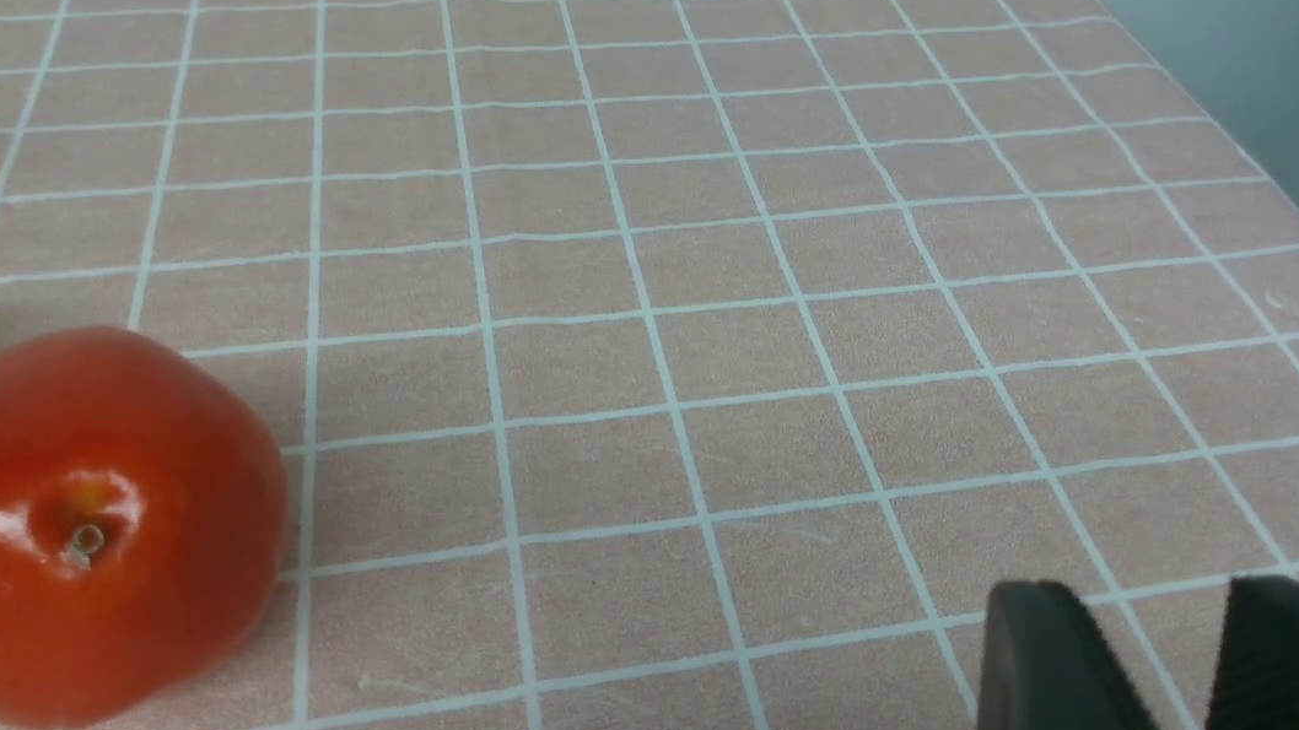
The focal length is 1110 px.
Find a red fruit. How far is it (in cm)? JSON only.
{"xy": [95, 492], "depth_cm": 18.3}
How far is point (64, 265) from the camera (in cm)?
31.7
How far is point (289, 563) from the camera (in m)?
0.252
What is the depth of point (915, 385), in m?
0.303
